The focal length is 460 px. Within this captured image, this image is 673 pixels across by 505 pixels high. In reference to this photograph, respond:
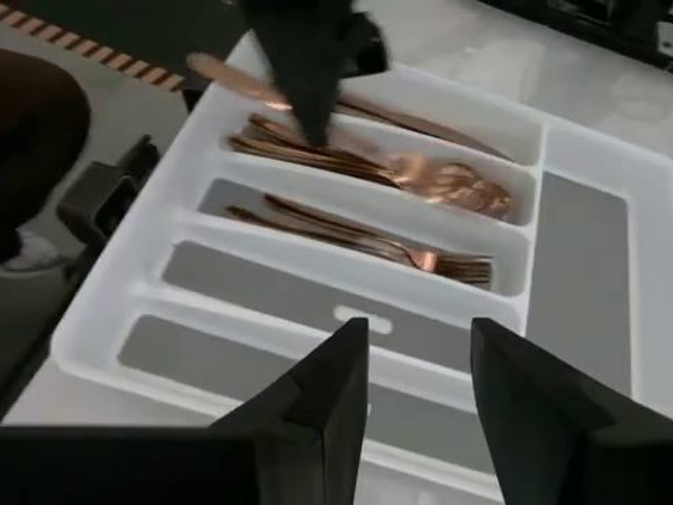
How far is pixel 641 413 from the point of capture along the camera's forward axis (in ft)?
0.19

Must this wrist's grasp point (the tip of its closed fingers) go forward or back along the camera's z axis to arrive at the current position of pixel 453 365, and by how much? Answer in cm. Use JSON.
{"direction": "forward", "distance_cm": 20.5}

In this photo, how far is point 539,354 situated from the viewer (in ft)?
0.27

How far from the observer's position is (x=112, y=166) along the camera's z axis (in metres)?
0.32

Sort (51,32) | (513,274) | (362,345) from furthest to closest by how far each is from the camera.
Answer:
(51,32), (513,274), (362,345)

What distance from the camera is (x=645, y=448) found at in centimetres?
4.4

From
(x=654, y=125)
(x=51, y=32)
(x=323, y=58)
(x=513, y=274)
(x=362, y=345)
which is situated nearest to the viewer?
(x=362, y=345)

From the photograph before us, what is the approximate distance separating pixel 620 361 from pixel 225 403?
28.6 centimetres

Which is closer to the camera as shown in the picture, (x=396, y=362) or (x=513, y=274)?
(x=396, y=362)

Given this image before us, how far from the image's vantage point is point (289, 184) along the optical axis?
0.35 metres

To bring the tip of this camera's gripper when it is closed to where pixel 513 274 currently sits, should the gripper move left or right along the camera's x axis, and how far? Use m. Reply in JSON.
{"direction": "right", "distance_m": 0.108}

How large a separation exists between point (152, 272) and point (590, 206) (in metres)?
0.37

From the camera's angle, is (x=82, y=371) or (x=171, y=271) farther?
(x=171, y=271)

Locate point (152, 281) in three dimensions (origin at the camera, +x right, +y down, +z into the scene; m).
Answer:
(-0.123, 0.019, 0.317)

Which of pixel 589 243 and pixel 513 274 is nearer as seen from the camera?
pixel 513 274

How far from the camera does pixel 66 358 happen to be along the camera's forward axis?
255 millimetres

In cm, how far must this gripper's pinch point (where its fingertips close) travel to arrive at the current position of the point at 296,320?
21.9

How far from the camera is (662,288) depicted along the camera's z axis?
329 millimetres

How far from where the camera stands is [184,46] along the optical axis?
1.61 metres

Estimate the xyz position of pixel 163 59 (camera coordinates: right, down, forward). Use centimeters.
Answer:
(-57.6, -64.6, 157.4)

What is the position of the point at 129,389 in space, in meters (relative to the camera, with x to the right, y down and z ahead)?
(-0.110, 0.073, 0.251)

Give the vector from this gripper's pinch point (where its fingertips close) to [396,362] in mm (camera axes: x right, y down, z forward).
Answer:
(17, 48, 169)

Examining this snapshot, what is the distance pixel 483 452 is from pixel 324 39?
266 millimetres

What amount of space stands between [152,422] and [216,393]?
0.134 feet

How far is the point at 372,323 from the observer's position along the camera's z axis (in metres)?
0.32

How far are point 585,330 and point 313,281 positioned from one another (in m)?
0.21

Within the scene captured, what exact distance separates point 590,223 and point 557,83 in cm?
18.0
